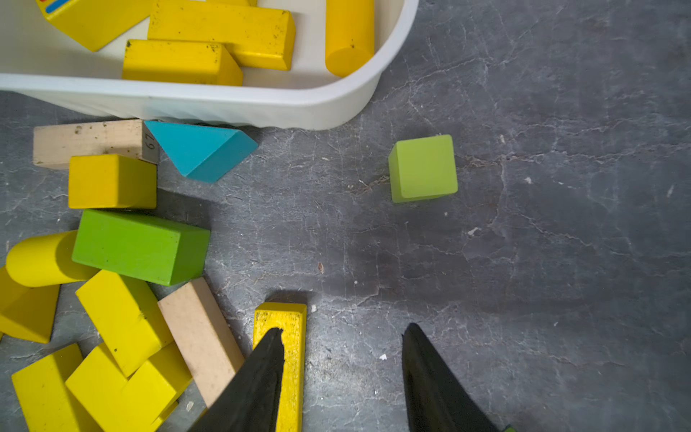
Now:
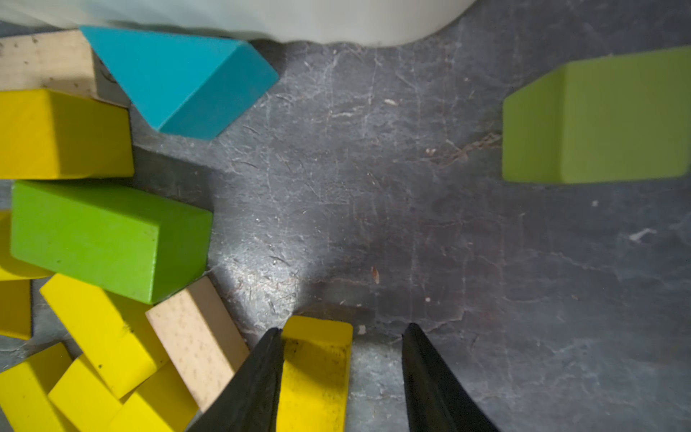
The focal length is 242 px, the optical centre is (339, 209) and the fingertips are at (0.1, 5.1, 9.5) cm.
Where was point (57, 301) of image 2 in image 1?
[88, 298]
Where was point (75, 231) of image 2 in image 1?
[122, 239]
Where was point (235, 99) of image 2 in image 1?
[232, 159]
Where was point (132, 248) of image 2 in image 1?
[161, 248]
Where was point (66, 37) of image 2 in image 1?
[126, 123]
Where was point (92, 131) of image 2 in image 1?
[137, 178]
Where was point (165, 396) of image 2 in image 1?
[167, 366]
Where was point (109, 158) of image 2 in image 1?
[144, 195]
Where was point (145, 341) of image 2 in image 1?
[154, 326]
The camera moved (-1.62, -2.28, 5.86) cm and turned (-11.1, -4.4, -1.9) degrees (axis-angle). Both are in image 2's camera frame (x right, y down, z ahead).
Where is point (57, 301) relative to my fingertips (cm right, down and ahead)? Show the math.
Same point in image 1: (88, 298)
Lens distortion: small
Corrected for the turn = (88, 298) rotated by (11.1, 4.4, 1.9) degrees = (132, 236)
Shift in x = 132 − 57 = 75 px
Pixels from centre = 132 − 339 = -207 px
Depth = (focal length × move right − pixels from centre × move ahead) / shift = (242 × (-1.62) − (-207) × 5.86) / 75 = (-392.04 − (-1213.02)) / 75 = 820.98 / 75 = 10.9 cm
Right of the camera ≈ -12.7 cm
Down from the camera ≈ 3.9 cm
Offset = (right, down, depth) − fingertips = (-12.7, 3.9, 10.9) − (0.1, 5.1, 9.5) = (-12.8, -1.2, 1.4) cm
Is that point where the fingertips would close? no
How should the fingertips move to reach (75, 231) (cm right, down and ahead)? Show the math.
Same point in image 1: (122, 239)
Lens distortion: small
Corrected for the turn = (122, 239) rotated by (11.1, 4.4, 1.9) degrees = (154, 185)
Shift in x = 154 − 75 = 79 px
Pixels from centre = 154 − 339 = -185 px
Depth = (focal length × move right − pixels from centre × move ahead) / shift = (242 × (-1.62) − (-185) × 5.86) / 79 = (-392.04 − (-1084.1)) / 79 = 692.06 / 79 = 8.8 cm
Right of the camera = (x − centre x) × depth / focal length = (75 − 339) × 8.8 / 242 = -9.6 cm
Down from the camera = (y − centre y) × depth / focal length = (231 − 209) × 8.8 / 242 = 0.8 cm
Offset = (right, down, depth) − fingertips = (-9.6, 0.8, 8.8) − (0.1, 5.1, 9.5) = (-9.7, -4.3, -0.7) cm
Is that point where the fingertips would close? no
